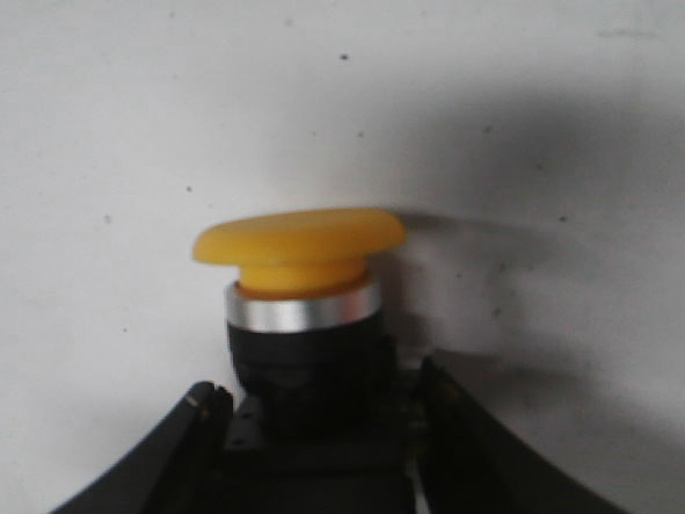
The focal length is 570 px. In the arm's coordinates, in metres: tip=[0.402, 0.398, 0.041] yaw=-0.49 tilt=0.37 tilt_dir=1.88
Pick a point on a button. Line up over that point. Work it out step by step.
Button: pixel (301, 304)
Where the gripper would land: (326, 421)
Error right in the image ~ 0.003 m
Error up in the image ~ 0.028 m
Image right, in the arm's axes = (cos(yaw), sin(yaw)) = (cos(-0.49), sin(-0.49)) = (0.882, -0.471)
Image up, in the arm's axes = (-sin(yaw), cos(yaw)) = (0.471, 0.882)
Move = error right * image right + error up * image up = 0.003 * (0.882, -0.471) + 0.028 * (0.471, 0.882) = (0.016, 0.023) m
Goal = tip + move = (0.402, 0.398) + (0.016, 0.023) = (0.418, 0.421) m
Distance to move = sqrt(0.016**2 + 0.023**2) = 0.028 m
Lined up before the move (within 0.02 m)? 0.028 >= 0.02, so no
